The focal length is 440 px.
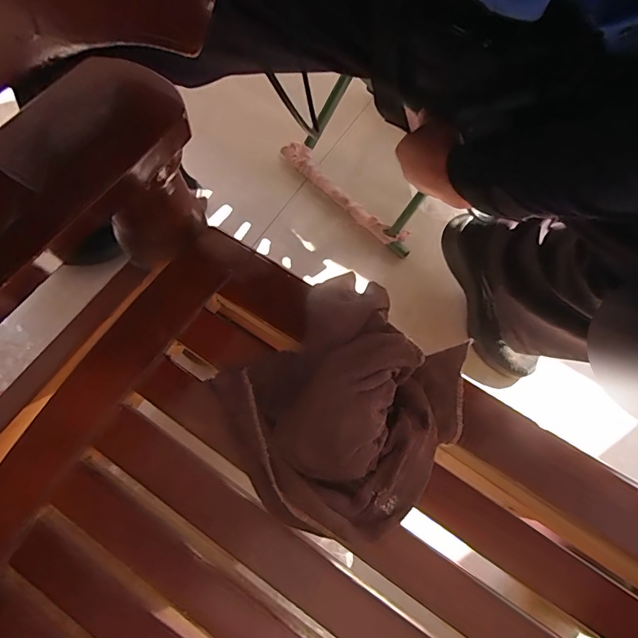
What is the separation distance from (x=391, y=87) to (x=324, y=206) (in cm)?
38.8

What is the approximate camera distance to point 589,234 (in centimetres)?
42.5

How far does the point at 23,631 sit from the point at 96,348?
8.01 inches

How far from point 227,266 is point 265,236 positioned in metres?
0.39

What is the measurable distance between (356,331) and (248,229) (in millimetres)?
497

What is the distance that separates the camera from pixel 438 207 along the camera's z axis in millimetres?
726

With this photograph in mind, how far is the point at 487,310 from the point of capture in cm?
65.8

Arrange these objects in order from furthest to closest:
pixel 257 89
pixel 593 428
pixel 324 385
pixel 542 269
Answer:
pixel 257 89 > pixel 593 428 > pixel 542 269 > pixel 324 385

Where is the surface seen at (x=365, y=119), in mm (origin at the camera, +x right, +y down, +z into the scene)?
(91, -391, 858)

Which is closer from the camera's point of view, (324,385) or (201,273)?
(324,385)

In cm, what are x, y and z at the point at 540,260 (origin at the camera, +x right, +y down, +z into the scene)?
(24.6, -6.5, 48.4)

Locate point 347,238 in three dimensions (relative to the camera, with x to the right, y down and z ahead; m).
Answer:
(0.050, -0.140, 0.760)

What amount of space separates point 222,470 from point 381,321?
17.0cm

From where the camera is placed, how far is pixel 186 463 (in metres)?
0.36

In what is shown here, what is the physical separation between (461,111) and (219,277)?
0.25 metres

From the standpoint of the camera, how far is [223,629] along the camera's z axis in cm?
31.6

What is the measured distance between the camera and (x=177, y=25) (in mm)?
233

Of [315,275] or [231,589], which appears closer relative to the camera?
[231,589]

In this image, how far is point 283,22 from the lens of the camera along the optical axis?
391 mm

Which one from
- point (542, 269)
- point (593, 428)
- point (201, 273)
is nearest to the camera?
point (201, 273)

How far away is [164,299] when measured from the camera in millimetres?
353

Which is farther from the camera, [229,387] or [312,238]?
[312,238]

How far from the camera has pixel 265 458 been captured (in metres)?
0.30
